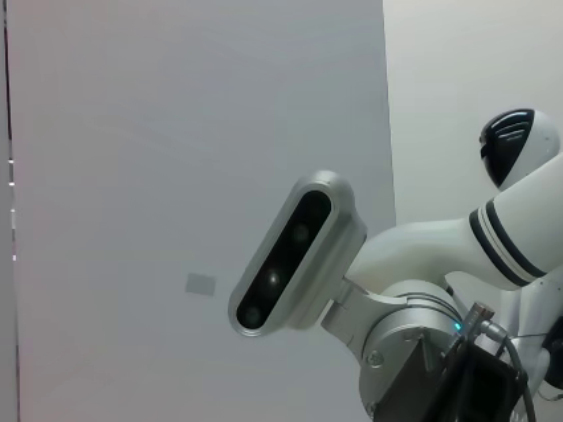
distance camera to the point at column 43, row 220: 85.2 cm
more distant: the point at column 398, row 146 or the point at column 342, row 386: the point at column 398, row 146
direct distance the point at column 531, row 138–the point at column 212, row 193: 142.5 cm
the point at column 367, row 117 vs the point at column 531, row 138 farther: the point at column 531, row 138
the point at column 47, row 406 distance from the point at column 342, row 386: 30.7 cm
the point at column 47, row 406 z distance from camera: 83.4 cm
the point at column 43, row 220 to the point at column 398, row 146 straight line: 173.3 cm
